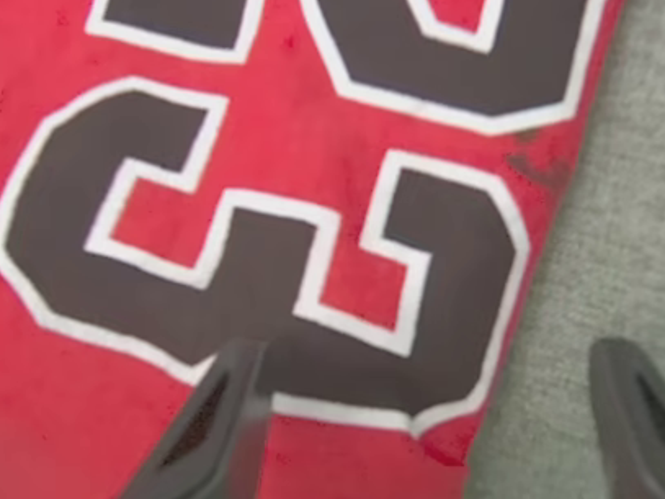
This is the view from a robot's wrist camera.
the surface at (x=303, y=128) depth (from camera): 126 millimeters
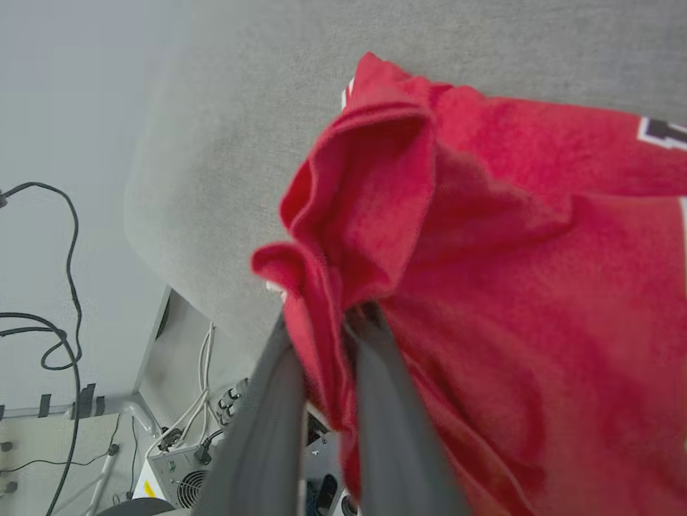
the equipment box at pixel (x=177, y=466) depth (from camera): 919 millimeters
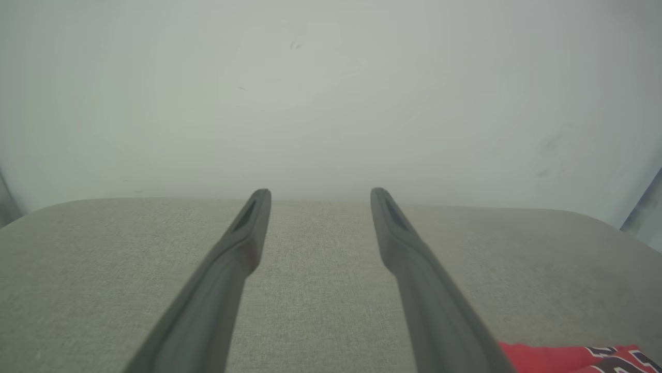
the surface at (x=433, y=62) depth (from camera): 561 millimeters
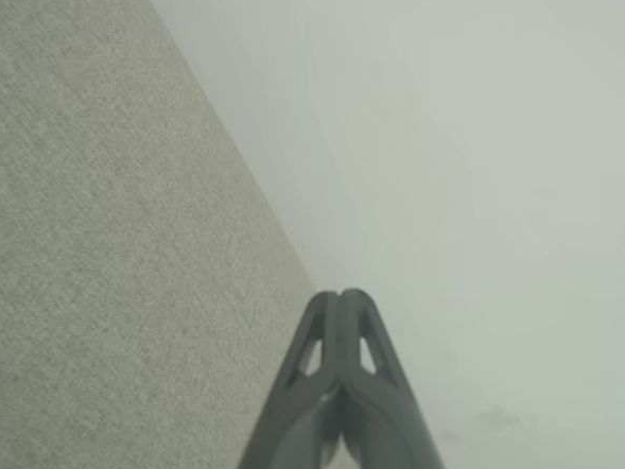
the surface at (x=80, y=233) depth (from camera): 215 millimeters
